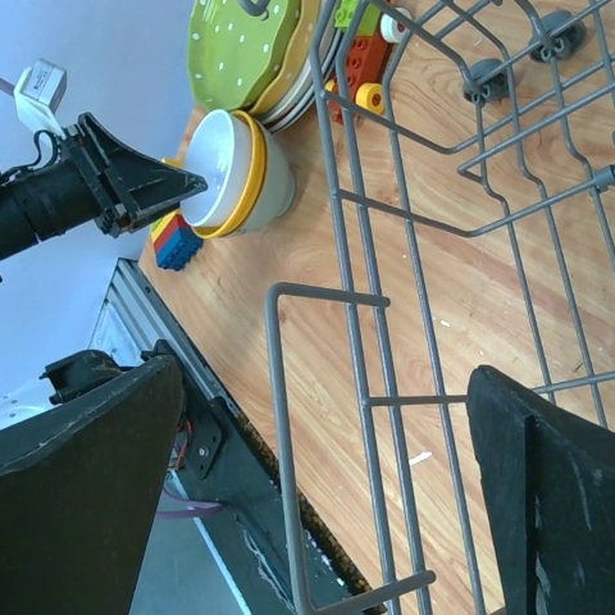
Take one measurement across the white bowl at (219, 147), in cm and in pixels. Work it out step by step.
Physical size: about 10.8 cm
Opposite edges: (207, 225), (224, 110)
Size in the image = sqrt((224 - 207)^2 + (225 - 110)^2) = 116 px
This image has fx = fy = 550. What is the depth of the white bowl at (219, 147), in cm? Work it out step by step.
Depth = focal length * physical size / size in the image = 550 * 10.8 / 116 = 51.2 cm
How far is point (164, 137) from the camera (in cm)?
80.1
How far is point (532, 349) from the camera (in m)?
0.36
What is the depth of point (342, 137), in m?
0.52
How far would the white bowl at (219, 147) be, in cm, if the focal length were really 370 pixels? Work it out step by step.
Depth = focal length * physical size / size in the image = 370 * 10.8 / 116 = 34.4 cm
